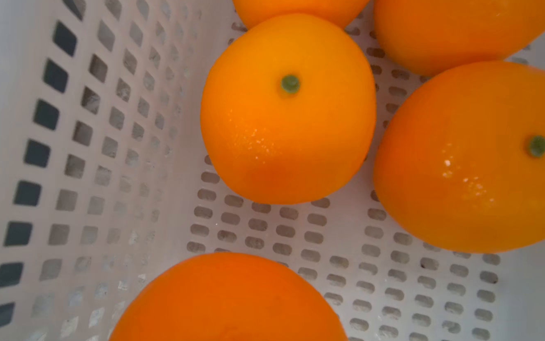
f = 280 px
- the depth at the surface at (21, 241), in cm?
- Approximately 6.3 centimeters
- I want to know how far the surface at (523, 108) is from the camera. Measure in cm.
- Approximately 12.0 centimeters
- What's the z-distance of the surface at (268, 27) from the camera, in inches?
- Approximately 4.4 inches
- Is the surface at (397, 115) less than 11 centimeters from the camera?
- No
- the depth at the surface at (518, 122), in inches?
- Approximately 4.7 inches
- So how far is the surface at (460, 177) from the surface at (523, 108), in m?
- Approximately 0.028 meters
